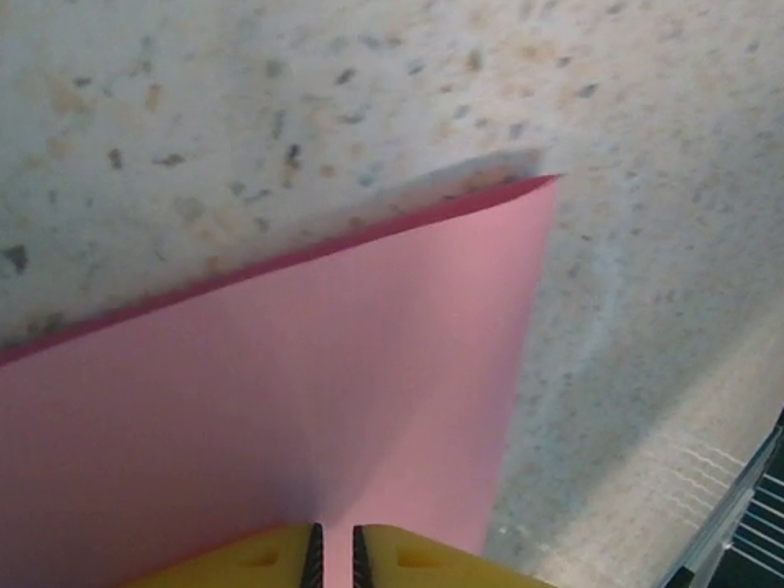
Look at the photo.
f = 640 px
pointing at the pink paper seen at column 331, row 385: required horizontal and vertical move
(in centimeters) -> left 0.1cm / up 2.6cm
